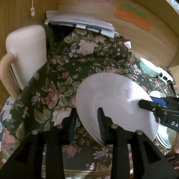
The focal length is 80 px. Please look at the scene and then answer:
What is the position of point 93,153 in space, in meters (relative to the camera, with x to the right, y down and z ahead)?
(0.008, 0.104, 0.108)

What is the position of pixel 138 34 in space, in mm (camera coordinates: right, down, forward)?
(257, -284, 308)

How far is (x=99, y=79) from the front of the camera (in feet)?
0.460

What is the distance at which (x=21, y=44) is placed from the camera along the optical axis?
7.9 cm

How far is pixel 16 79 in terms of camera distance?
0.386 ft

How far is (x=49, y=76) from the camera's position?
0.544 feet

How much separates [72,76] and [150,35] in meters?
0.472

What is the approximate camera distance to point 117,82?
0.157m

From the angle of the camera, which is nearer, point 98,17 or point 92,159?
point 92,159

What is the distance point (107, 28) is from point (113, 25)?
174 mm

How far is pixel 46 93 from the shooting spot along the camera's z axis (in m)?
0.146

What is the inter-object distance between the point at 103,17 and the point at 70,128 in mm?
418

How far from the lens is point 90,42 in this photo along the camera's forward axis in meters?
0.228

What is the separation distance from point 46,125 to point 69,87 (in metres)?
0.093

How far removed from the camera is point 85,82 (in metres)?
0.119

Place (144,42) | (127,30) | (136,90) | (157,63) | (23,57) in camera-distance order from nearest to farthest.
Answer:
(23,57) < (136,90) < (127,30) < (144,42) < (157,63)

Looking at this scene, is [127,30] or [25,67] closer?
[25,67]
